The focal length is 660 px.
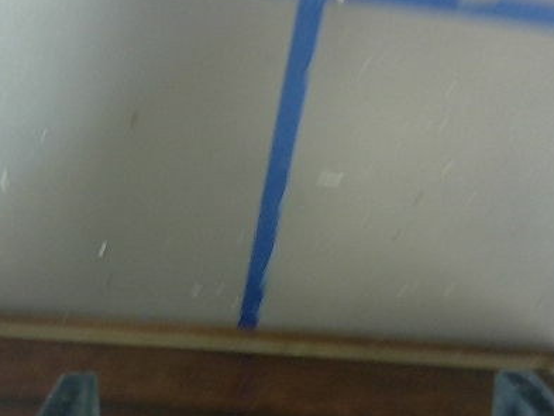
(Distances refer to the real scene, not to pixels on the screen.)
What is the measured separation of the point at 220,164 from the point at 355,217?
0.220ft

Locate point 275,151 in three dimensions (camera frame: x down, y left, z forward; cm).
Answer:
(-2.4, 0.1, 28.4)

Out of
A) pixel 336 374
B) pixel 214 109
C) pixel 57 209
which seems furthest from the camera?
pixel 336 374

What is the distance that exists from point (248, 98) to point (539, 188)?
0.136 m

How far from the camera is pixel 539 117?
0.914 ft

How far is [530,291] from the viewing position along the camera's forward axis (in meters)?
0.329

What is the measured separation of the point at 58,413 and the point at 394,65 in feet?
0.632

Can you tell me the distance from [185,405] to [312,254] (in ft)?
0.298

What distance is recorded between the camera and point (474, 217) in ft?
1.001

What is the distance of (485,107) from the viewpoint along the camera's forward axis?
27.5 cm

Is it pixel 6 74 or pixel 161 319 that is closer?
pixel 6 74

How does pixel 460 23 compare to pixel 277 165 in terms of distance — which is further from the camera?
pixel 277 165

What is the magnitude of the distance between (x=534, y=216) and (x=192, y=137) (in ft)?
0.523

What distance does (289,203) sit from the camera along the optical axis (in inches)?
11.75

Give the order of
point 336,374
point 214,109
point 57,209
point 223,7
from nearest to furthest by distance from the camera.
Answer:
point 223,7, point 214,109, point 57,209, point 336,374

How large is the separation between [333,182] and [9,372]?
0.565 ft

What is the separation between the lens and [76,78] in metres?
0.263

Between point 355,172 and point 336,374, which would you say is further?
point 336,374

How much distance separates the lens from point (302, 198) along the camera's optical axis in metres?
0.297

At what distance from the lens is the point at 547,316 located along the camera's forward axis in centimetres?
34.0

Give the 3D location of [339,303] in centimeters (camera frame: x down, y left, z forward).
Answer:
(4.8, -3.1, 32.9)

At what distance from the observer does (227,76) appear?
26.5cm

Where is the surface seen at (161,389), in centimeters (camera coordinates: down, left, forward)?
(8.4, 5.4, 30.3)
